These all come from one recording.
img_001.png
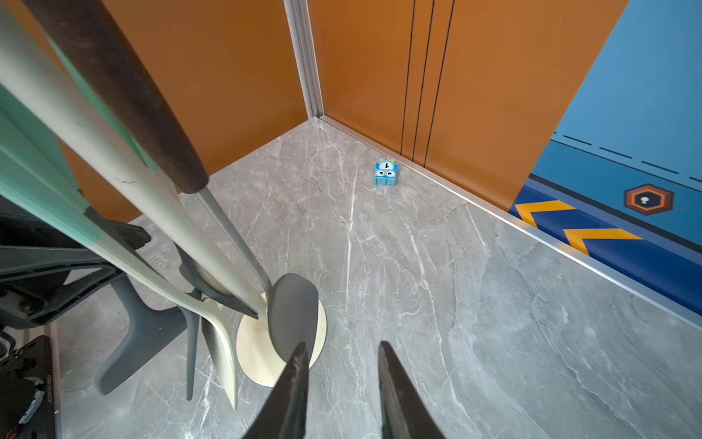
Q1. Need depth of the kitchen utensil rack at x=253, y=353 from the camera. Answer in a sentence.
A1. The kitchen utensil rack at x=253, y=353 sits about 36.4 cm away.

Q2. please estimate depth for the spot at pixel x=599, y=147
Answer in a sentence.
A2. It's about 34.8 cm away.

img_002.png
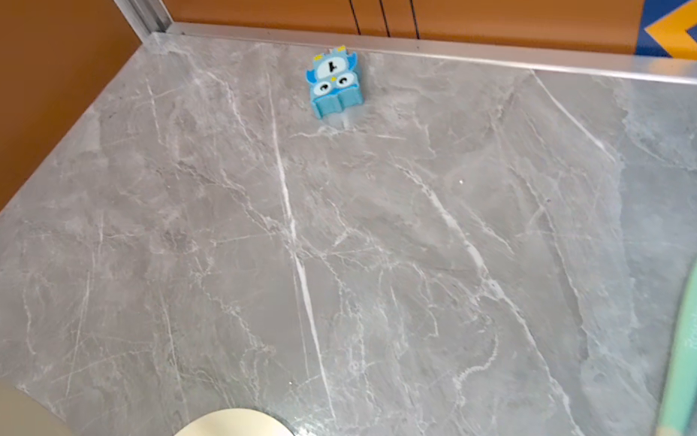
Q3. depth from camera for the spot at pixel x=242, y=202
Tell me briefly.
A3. Depth: 46.8 cm.

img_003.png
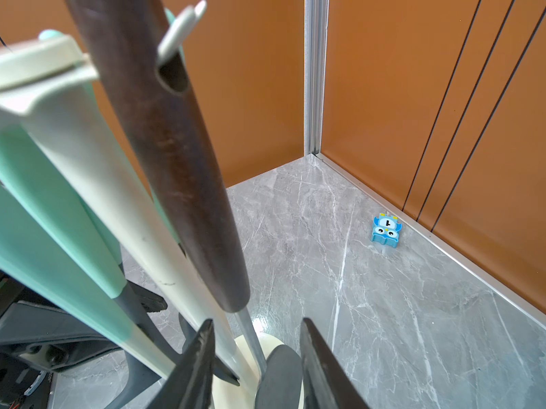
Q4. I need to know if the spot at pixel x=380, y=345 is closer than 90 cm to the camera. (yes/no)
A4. Yes

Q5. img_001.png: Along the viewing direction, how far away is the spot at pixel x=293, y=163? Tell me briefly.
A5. Looks like 64.3 cm.

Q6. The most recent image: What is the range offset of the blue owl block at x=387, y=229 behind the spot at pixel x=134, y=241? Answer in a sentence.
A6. It's 40.9 cm deeper.

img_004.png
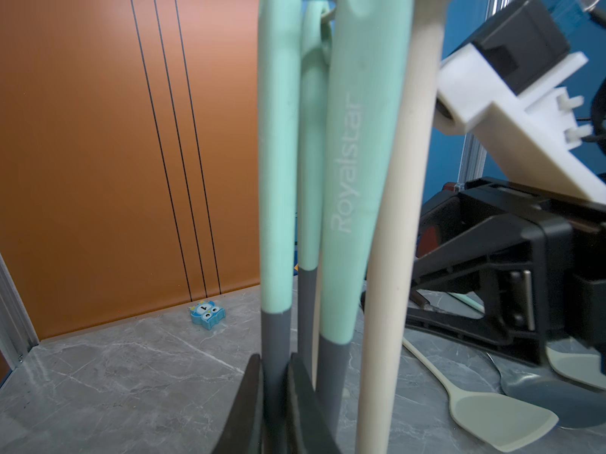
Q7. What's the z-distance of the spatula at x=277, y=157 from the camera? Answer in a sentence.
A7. It's roughly 6.3 cm from the lens.

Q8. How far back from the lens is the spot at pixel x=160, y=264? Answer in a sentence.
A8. The depth is 55.7 cm.

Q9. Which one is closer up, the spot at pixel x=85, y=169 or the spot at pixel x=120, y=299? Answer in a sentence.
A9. It looks like the spot at pixel x=85, y=169 is nearer.

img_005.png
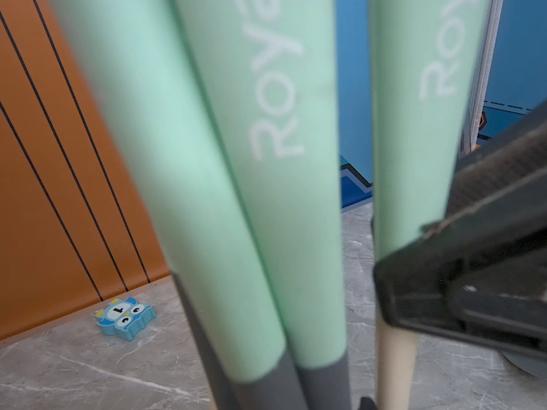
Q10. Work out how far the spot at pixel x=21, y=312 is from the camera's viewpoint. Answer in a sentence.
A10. That's 53.8 cm.

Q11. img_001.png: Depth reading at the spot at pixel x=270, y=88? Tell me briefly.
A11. Looks like 69.2 cm.

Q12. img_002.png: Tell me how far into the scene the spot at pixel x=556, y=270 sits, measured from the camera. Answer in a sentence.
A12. I'd estimate 34.3 cm.

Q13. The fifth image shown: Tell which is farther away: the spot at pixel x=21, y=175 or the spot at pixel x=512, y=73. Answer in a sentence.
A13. That's the spot at pixel x=512, y=73.

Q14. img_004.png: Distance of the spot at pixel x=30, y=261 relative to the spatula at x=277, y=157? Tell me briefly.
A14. ~66.1 cm

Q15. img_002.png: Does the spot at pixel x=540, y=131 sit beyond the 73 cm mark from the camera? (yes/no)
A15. No

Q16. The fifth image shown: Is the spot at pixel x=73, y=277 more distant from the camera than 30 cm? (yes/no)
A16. Yes

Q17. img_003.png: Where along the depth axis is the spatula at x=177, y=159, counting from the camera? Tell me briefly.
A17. About 5.9 cm from the camera.

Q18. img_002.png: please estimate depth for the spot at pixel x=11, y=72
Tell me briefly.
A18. Somewhere near 60.9 cm.

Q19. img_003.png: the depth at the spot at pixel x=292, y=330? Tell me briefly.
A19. Around 38.9 cm.

